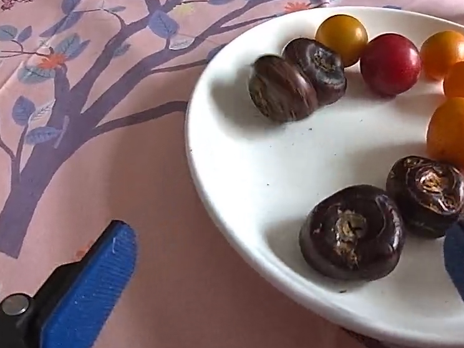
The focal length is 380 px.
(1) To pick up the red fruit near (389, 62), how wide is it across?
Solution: 41 millimeters
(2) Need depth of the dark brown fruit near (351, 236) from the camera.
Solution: 145 millimeters
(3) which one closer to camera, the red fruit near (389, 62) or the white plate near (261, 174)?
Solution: the white plate
